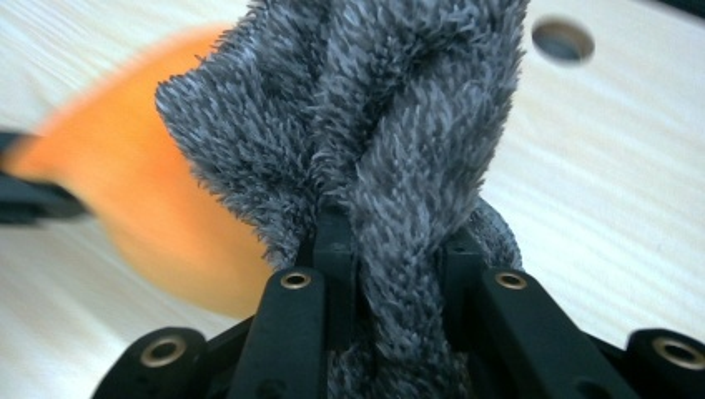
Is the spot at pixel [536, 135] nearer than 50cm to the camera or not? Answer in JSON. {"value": true}
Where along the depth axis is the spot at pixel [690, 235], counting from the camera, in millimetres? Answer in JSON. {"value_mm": 225}
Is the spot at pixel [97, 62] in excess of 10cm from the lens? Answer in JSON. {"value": true}
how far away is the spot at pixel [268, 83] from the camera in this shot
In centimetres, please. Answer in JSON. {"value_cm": 8.3}
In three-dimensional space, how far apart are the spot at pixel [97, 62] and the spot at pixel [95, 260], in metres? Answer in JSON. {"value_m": 0.156}
